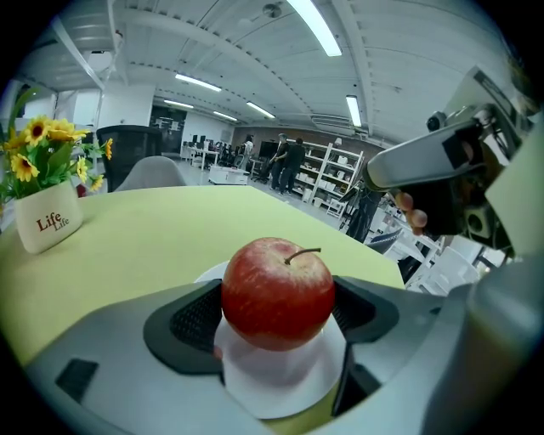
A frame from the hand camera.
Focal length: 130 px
Say the depth of the spot at <342, 115>. Round it. -> 285 cm
Need depth of the red apple at <277, 292> from the camera. Round it. -> 5 cm
Depth-wise, which is further back, the spot at <161, 248> or the spot at <319, 126>? -> the spot at <319, 126>
Measure the spot at <342, 115> to the red apple at <277, 292>, straight line. Round it. -> 448 cm
